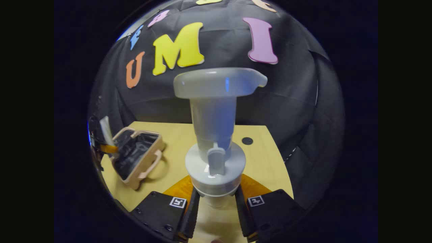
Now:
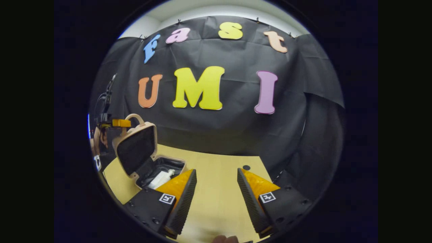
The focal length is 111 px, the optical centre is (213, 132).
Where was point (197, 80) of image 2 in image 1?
[173, 41]
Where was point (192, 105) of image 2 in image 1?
[171, 66]
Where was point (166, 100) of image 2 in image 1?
[148, 71]
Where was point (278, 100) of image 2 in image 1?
[279, 50]
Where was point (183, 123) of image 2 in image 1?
[166, 88]
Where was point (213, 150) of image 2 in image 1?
hidden
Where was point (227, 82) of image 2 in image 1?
[207, 33]
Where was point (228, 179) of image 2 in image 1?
hidden
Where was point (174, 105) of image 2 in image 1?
[154, 73]
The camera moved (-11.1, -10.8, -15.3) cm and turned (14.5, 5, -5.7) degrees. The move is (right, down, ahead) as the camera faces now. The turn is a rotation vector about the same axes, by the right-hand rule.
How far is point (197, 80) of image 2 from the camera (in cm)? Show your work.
In image 1: (173, 41)
Lens distortion: too large to triangulate
Estimated depth ≈ 68.9 cm
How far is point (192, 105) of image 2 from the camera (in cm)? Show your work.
In image 1: (171, 66)
Lens distortion: too large to triangulate
Estimated depth ≈ 74.8 cm
